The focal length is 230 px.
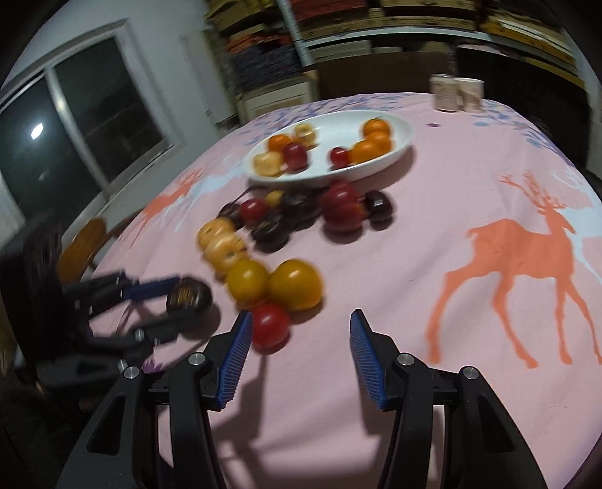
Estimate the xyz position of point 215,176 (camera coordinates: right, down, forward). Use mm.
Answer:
(-165, -152, 399)

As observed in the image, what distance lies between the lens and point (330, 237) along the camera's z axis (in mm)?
211

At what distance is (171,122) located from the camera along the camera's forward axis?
114.4cm

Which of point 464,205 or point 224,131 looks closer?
point 464,205

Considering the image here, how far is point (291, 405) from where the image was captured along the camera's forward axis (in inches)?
4.63

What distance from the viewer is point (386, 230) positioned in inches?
7.67

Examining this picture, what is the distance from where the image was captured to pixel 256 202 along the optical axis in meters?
0.247

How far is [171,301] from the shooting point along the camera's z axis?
160 mm

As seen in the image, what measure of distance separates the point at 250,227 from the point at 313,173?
11.1cm

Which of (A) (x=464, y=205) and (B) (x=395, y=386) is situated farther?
(A) (x=464, y=205)

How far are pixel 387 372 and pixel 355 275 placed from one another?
4.16 inches

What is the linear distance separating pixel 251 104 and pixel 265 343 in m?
1.746

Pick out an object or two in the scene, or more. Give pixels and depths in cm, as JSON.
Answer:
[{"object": "red tomato", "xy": [269, 327], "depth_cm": 14.1}]

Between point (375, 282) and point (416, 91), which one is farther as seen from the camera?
point (416, 91)

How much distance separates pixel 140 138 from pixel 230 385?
5.518ft

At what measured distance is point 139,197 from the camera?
1.085m

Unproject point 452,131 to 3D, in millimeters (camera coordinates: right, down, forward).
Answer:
(262, -219, 300)

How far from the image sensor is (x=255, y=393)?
0.129 metres
